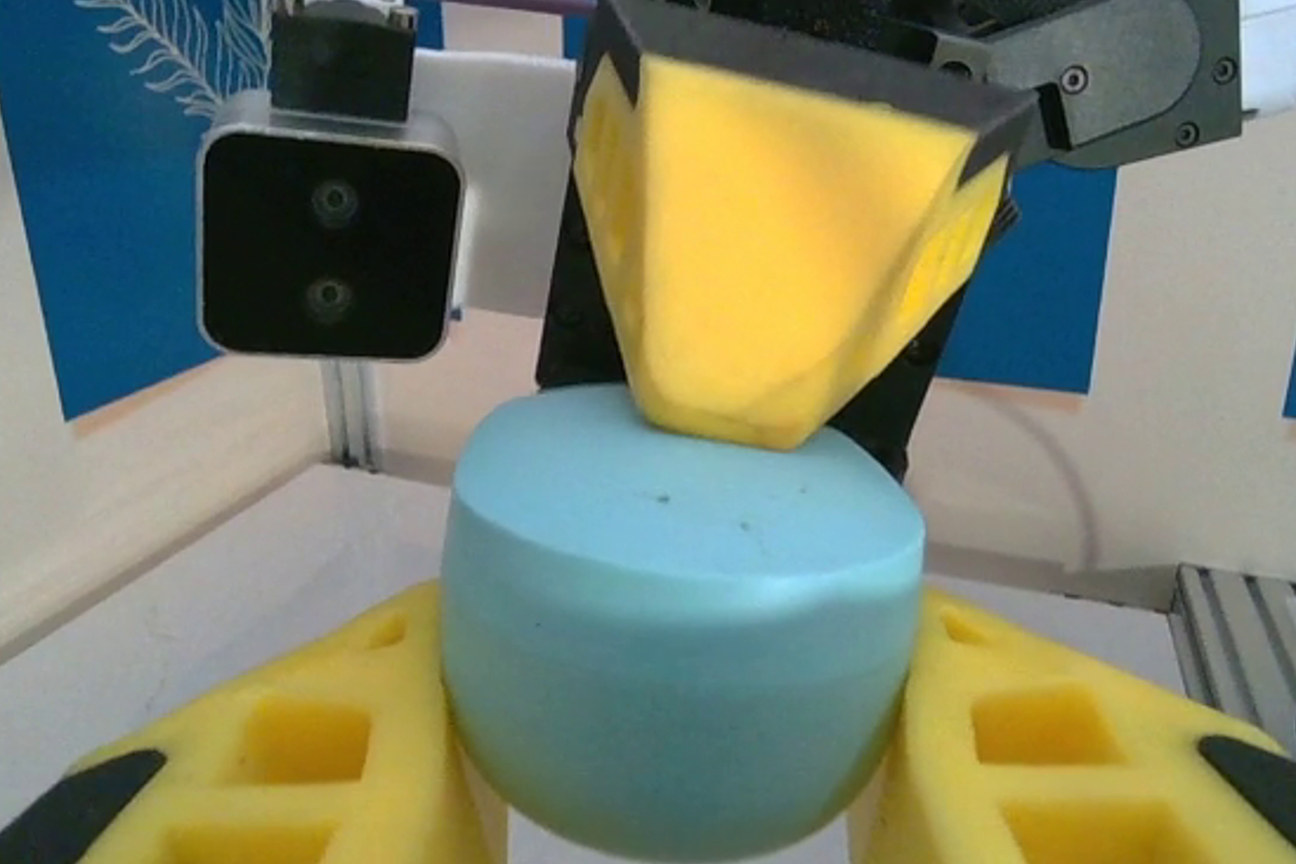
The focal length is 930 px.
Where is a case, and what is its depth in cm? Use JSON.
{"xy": [683, 645], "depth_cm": 6.0}
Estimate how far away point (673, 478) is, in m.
0.074
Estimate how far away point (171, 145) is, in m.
0.698
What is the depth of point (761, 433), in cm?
8.2
